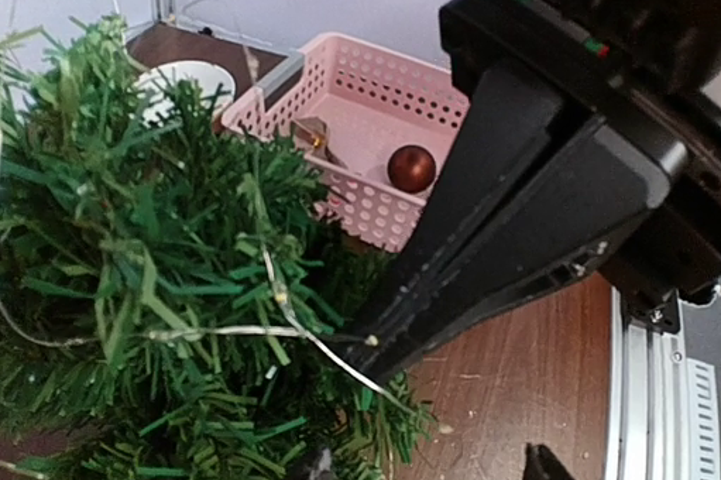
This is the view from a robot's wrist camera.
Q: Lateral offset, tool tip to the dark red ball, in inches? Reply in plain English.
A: 0.6 in to the left to line up with the dark red ball.
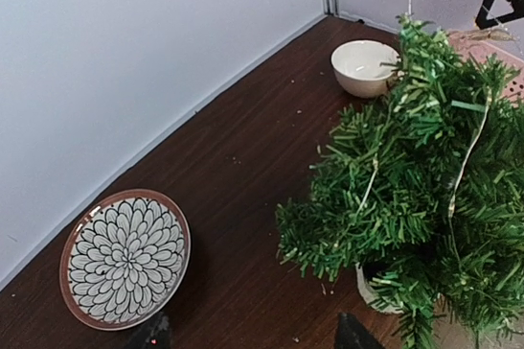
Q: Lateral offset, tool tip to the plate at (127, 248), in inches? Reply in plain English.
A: 6.9 in to the left to line up with the plate.
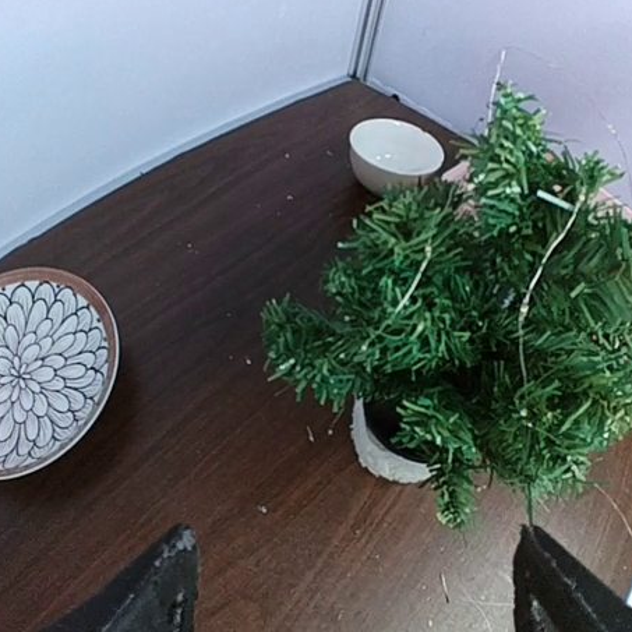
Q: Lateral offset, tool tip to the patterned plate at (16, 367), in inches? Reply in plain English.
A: 12.0 in to the left to line up with the patterned plate.
